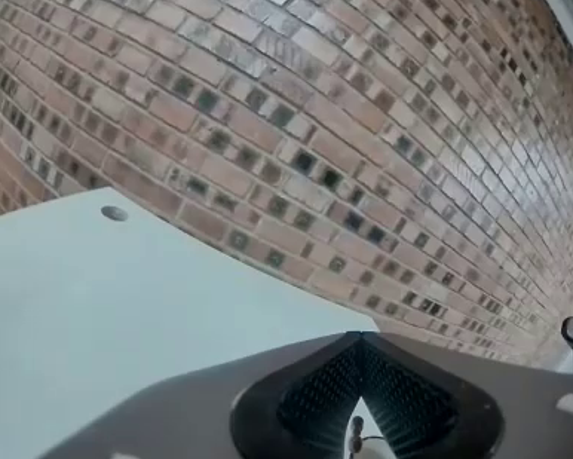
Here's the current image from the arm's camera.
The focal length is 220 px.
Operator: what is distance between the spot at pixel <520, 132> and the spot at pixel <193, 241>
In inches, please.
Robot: 42.9
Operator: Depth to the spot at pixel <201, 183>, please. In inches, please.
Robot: 20.7
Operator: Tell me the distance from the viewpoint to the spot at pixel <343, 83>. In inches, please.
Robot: 18.3
